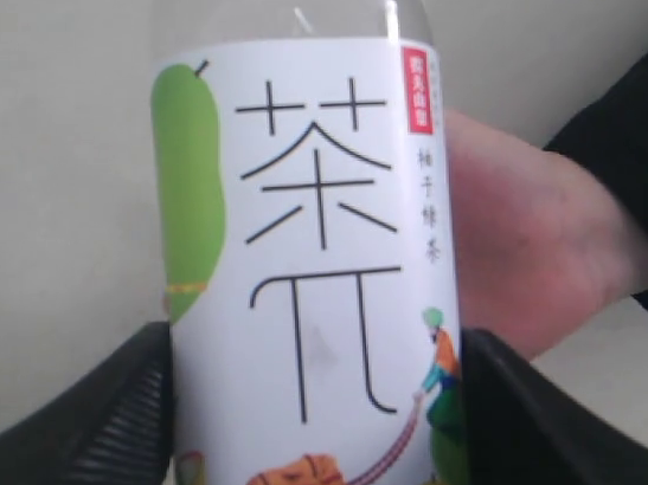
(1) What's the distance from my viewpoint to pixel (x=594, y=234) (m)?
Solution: 0.20 m
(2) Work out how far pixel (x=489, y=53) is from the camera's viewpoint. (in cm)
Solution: 31 cm
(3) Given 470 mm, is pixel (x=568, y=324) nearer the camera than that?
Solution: Yes
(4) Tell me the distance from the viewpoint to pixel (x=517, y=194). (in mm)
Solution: 191 mm
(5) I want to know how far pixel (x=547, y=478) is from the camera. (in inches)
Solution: 3 in
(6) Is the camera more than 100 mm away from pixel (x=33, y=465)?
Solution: No
